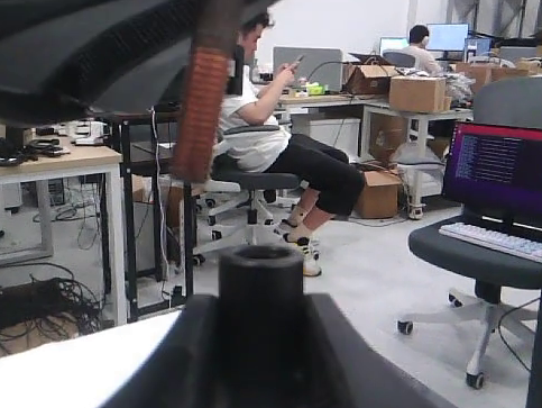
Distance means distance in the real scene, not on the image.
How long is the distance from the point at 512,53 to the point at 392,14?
1217 millimetres

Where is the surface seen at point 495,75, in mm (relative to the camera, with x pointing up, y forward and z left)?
(829, 3591, -1451)

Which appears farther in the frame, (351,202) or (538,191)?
(351,202)

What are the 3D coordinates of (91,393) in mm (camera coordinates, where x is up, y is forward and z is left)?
(-211, 622, 200)

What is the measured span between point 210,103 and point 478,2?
6425 mm

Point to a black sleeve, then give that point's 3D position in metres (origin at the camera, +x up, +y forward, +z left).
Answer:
(262, 275), at (-0.014, 0.106, 0.002)

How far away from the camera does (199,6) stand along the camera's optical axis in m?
0.115

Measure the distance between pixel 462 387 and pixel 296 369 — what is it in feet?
6.266

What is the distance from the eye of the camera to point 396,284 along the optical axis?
2533 millimetres

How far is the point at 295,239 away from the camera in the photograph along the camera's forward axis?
8.917 ft

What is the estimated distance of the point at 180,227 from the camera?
2486 mm

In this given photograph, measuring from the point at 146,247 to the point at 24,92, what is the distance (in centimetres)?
239.0

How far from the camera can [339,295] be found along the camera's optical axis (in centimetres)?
242.8

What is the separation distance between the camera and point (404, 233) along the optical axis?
3.160 m

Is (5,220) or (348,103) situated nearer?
(5,220)

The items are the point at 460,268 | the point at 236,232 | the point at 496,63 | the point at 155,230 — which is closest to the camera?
the point at 460,268

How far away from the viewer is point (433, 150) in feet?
12.046

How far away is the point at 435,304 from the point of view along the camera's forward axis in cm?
236.3
